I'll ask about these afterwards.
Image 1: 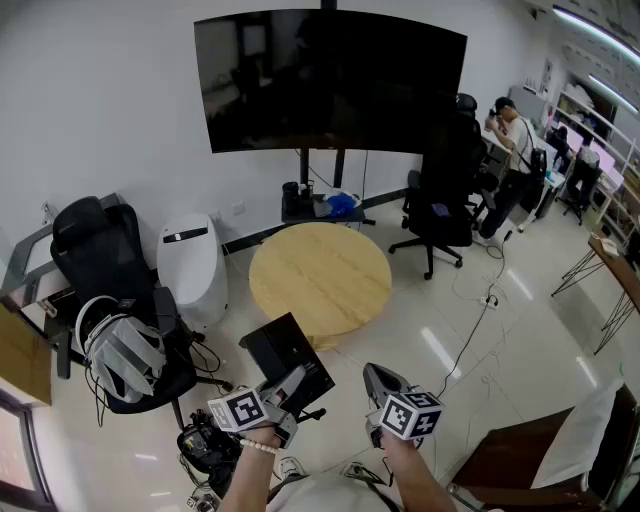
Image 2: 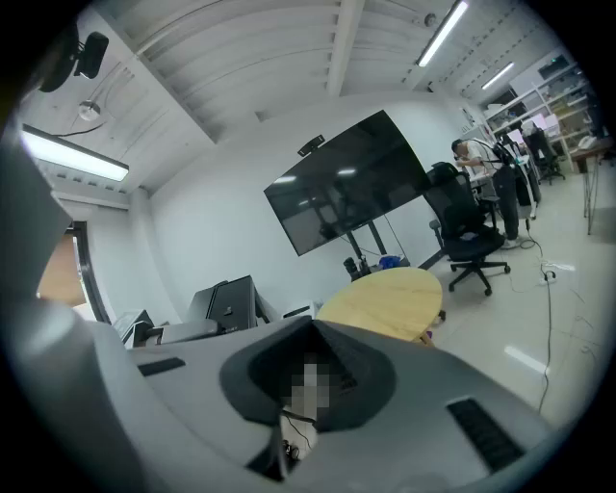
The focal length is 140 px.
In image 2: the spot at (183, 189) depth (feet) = 4.5
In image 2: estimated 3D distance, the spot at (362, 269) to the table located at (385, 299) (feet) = 1.7
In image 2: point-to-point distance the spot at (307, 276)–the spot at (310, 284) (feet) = 0.3
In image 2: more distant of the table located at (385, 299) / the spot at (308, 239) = spot at (308, 239)
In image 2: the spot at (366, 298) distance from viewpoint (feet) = 2.0
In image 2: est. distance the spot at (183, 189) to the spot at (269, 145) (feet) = 3.8
